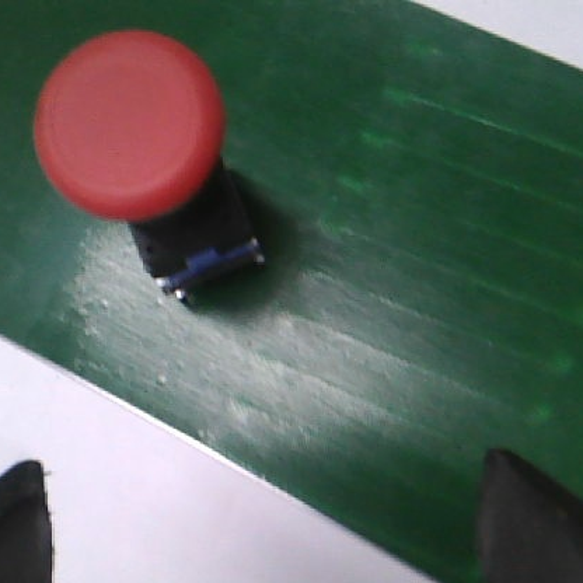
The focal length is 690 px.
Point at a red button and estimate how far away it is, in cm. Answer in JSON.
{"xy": [129, 119], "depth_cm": 13.4}
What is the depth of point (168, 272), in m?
0.187
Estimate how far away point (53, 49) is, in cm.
22.3
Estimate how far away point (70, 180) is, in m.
0.134
